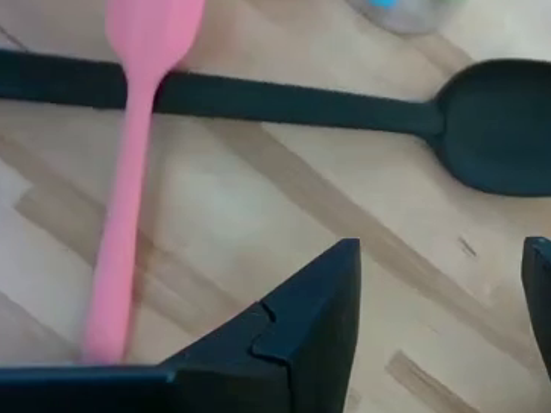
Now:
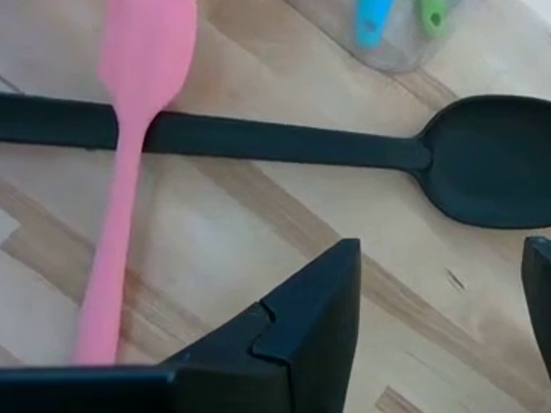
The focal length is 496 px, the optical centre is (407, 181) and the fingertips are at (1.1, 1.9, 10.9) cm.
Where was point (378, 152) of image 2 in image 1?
[391, 116]
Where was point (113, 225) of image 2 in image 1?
[123, 191]
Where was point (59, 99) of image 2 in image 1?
[66, 57]
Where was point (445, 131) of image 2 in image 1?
[460, 96]
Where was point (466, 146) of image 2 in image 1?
[482, 112]
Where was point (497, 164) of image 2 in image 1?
[512, 131]
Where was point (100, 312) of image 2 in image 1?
[112, 283]
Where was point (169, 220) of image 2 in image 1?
[180, 183]
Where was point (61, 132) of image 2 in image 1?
[68, 92]
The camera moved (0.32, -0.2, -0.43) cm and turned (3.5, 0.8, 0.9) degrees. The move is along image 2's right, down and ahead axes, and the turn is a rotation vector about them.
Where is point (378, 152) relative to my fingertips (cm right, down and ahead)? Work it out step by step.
Same point in image 1: (391, 116)
Lens distortion: small
Without the rotation = (391, 116) rotated by (-3.5, -0.8, -0.9) degrees = (383, 147)
Shift in x = 383 - 378 = 5 px, too small to triangulate
Estimated depth ≈ 25.1 cm
Right of the camera = (x - centre x) * depth / focal length = (378 - 407) * 25.1 / 496 = -1.5 cm
Down from the camera = (y - centre y) * depth / focal length = (152 - 181) * 25.1 / 496 = -1.5 cm
From the fingertips = (right, down, depth) - fingertips = (-1.5, -1.5, 25.1) - (1.1, 1.9, 10.9) = (-2.6, -3.4, 14.2) cm
Between the fingers? no
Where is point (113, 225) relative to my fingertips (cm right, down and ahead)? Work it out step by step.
Same point in image 1: (123, 191)
Lens distortion: small
Without the rotation = (123, 191) rotated by (-3.5, -0.8, -0.9) degrees = (113, 226)
Shift in y = 226 - 225 = 1 px, too small to triangulate
Estimated depth ≈ 21.6 cm
Right of the camera = (x - centre x) * depth / focal length = (113 - 407) * 21.6 / 496 = -12.8 cm
Down from the camera = (y - centre y) * depth / focal length = (225 - 181) * 21.6 / 496 = 1.9 cm
From the fingertips = (right, down, depth) - fingertips = (-12.8, 1.9, 21.6) - (1.1, 1.9, 10.9) = (-13.9, 0.0, 10.7) cm
Between the fingers? no
